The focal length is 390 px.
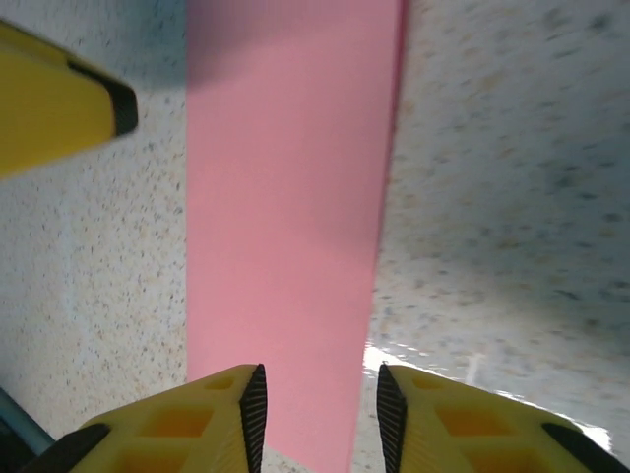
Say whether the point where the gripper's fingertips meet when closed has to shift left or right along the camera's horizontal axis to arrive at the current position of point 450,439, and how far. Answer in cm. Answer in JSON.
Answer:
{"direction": "right", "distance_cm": 1.9}

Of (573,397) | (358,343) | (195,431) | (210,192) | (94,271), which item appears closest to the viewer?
(195,431)

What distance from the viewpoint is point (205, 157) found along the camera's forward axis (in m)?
0.179

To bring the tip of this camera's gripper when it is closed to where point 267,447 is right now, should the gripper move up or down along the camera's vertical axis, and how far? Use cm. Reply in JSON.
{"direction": "down", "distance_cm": 6.4}

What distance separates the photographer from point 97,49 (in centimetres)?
21.8

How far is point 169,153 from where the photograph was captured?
193mm

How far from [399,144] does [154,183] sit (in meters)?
0.138

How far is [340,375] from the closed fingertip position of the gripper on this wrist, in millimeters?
62

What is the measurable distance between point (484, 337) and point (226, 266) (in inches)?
4.48

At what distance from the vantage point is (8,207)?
0.329 meters

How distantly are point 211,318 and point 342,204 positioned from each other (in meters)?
0.096

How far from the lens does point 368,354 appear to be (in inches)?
5.62

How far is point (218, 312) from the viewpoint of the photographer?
188 mm

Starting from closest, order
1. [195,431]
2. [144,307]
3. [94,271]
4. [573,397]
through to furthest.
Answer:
[195,431], [573,397], [144,307], [94,271]

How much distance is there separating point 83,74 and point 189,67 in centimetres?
6.3

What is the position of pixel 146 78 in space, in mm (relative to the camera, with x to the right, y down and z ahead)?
(-87, -83, 196)

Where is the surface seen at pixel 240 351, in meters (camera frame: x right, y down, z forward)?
(-0.036, 0.053, 0.183)

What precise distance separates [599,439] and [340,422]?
0.087 m

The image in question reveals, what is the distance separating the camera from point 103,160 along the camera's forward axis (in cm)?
23.0

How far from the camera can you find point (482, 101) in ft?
0.360

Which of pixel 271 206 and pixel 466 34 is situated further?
pixel 271 206

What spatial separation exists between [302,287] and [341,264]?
0.070ft

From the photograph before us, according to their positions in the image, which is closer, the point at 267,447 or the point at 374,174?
the point at 374,174

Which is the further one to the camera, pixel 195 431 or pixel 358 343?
pixel 358 343

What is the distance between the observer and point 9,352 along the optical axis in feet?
1.239

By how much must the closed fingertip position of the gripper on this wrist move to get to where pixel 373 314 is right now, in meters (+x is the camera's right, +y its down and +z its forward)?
(0.019, -0.008, 0.047)

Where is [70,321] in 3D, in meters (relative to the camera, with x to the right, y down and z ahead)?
(-0.185, 0.061, 0.287)
